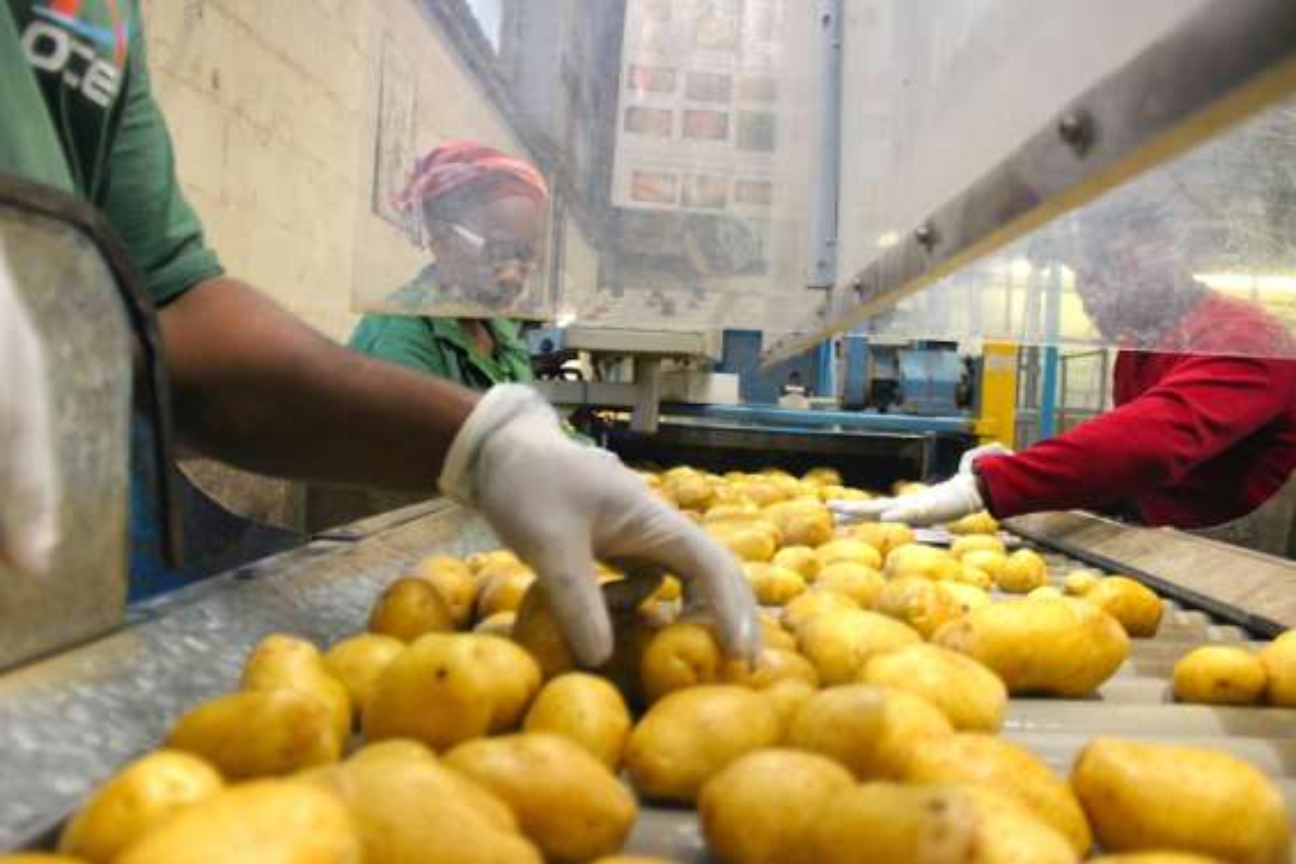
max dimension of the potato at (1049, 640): 10.4 centimeters
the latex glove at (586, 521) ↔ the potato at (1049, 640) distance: 25.8 centimeters
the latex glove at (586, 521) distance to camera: 77.3 centimeters
